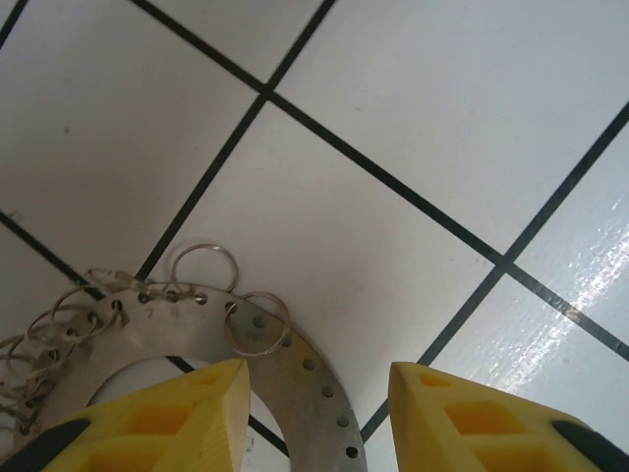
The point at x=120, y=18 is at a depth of 0.14 m.
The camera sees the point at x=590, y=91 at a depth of 0.12 m.
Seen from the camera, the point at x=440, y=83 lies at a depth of 0.13 m.
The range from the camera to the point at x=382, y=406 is 0.14 m.
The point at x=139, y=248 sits 0.15 m from the camera.
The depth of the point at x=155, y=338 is 0.15 m.
